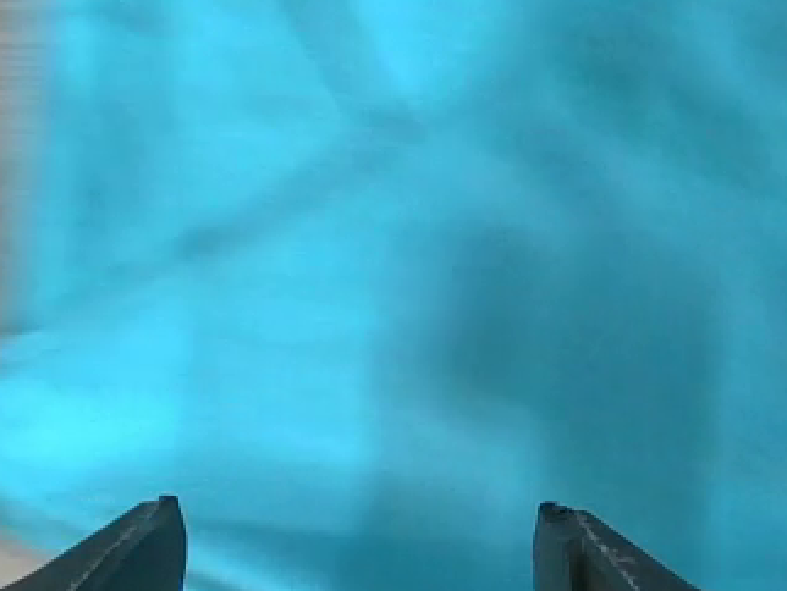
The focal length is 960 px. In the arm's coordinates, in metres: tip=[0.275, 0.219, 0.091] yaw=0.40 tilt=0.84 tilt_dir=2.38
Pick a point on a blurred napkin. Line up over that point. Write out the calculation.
Blurred napkin: pixel (521, 206)
Spot straight below the gripper: (490, 470)
Gap right in the picture ≈ 0.006 m
Gap up in the picture ≈ 0.057 m
Picture right, in the arm's axes = (cos(yaw), sin(yaw)) = (cos(0.40), sin(0.40)) = (0.921, 0.389)
Picture up, in the arm's axes = (-sin(yaw), cos(yaw)) = (-0.389, 0.921)
Move = gap right × picture right + gap up × picture up = 0.006 × (0.921, 0.389) + 0.057 × (-0.389, 0.921) = (-0.017, 0.055) m
Goal = tip + move = (0.275, 0.219) + (-0.017, 0.055) = (0.258, 0.274) m
Distance to move = √((-0.017)² + 0.055²) = 0.058 m
Already lined up (within 0.02 m)? 0.058 ≥ 0.02, so no
